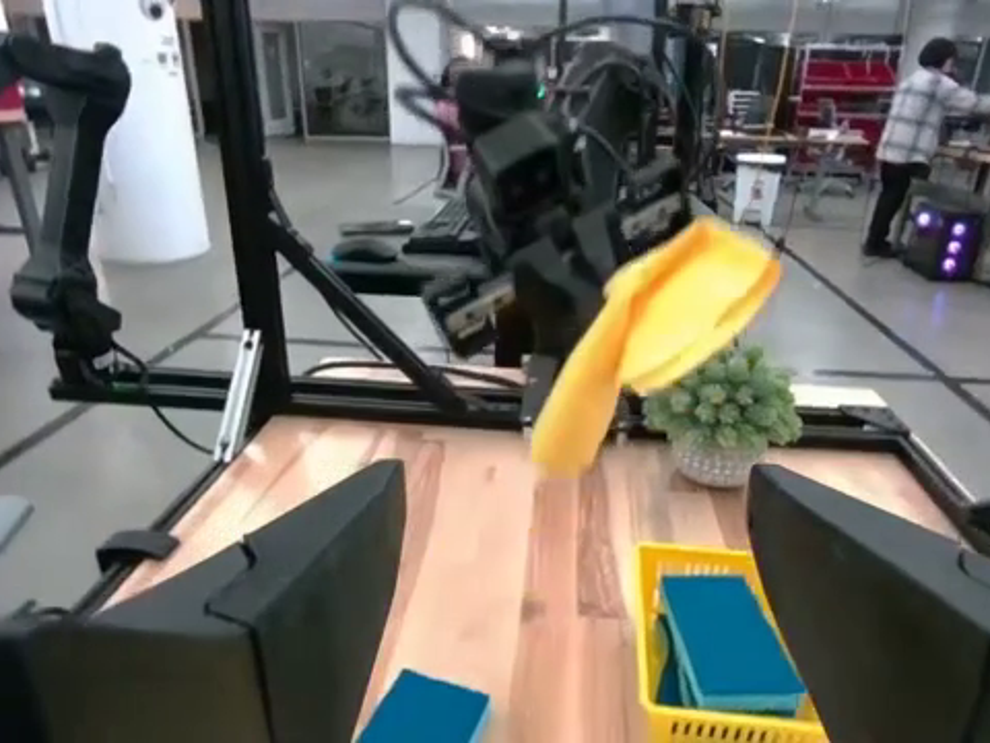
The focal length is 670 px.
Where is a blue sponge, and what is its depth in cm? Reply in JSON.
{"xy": [430, 711], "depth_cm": 42.1}
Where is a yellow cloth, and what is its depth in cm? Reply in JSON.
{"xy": [687, 292], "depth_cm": 32.1}
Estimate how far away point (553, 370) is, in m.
0.858
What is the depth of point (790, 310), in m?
4.121
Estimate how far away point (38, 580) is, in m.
1.775
